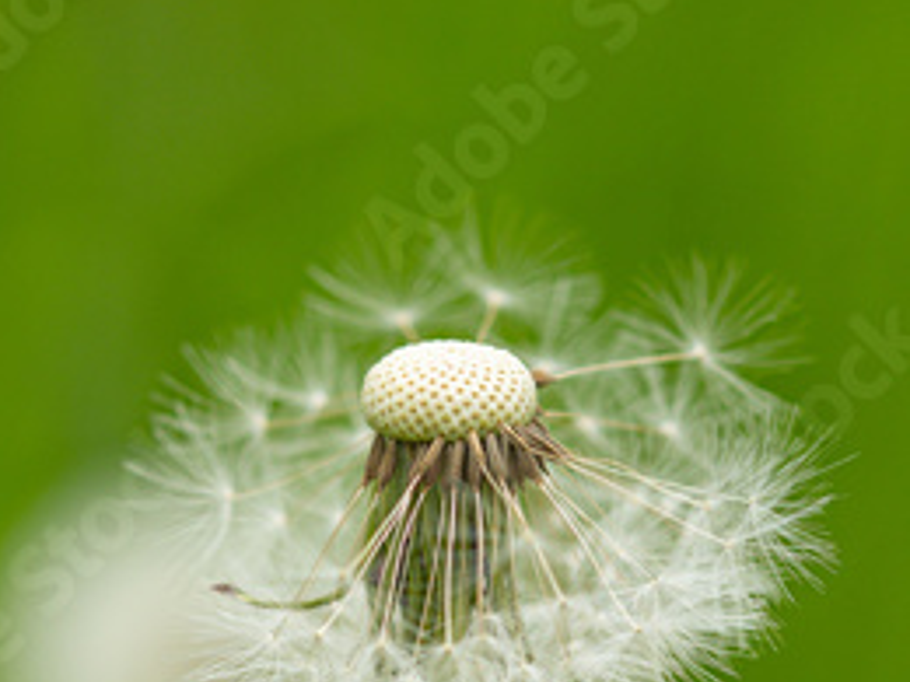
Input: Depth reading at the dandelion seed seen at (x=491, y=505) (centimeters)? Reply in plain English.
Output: The estimated depth of the dandelion seed seen at (x=491, y=505) from the camera is 16.9 centimeters.
